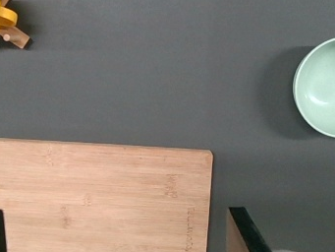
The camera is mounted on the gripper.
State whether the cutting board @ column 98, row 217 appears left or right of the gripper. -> left
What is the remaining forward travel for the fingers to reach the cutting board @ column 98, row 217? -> about 38.9 centimetres
